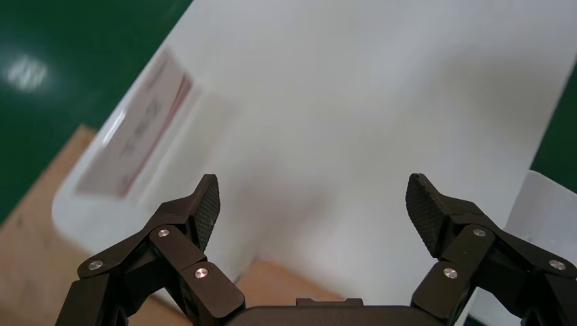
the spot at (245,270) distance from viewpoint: 0.381 metres
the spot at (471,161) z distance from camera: 0.440 metres
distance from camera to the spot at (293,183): 0.405 metres
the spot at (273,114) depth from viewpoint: 0.413 metres
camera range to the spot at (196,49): 0.424 metres
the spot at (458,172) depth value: 0.437 metres
